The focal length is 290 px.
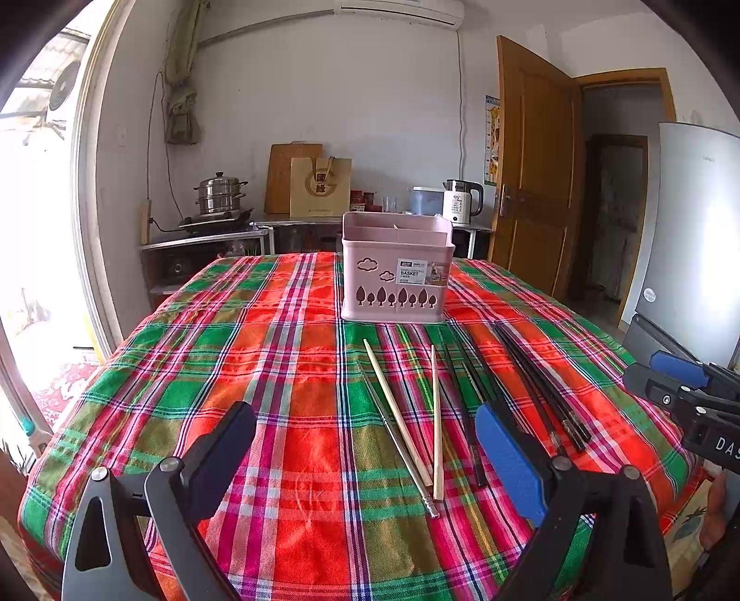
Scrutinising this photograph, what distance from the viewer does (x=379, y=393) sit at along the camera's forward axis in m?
0.258

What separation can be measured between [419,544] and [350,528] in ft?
0.140

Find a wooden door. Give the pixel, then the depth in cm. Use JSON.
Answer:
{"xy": [532, 176], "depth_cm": 124.3}

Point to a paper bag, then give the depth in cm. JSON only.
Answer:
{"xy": [320, 187], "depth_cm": 131.2}

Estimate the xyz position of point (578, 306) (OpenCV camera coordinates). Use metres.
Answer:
(2.258, -0.181, 2.409)

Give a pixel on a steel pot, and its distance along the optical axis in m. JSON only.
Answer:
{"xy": [220, 197], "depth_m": 1.206}

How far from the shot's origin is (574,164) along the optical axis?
1.255m

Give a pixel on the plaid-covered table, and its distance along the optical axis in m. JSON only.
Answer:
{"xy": [259, 370], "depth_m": 0.274}

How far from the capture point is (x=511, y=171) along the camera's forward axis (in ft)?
3.960

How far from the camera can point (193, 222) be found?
1.131 meters

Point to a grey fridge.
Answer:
(694,241)

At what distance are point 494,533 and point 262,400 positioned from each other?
0.706ft

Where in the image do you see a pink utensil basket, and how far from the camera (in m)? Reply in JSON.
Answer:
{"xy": [397, 268], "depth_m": 0.357}

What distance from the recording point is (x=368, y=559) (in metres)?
0.121

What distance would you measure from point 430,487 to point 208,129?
1.973 meters

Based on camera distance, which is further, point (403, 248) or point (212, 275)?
point (212, 275)

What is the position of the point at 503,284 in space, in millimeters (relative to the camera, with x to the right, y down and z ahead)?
(301, -86, 569)

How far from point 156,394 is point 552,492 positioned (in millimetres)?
315

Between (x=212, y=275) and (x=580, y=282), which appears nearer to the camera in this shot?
(x=212, y=275)

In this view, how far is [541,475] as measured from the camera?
2.27 inches

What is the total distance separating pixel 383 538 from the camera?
0.134 meters

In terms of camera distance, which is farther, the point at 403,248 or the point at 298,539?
the point at 403,248

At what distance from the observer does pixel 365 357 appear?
0.309m
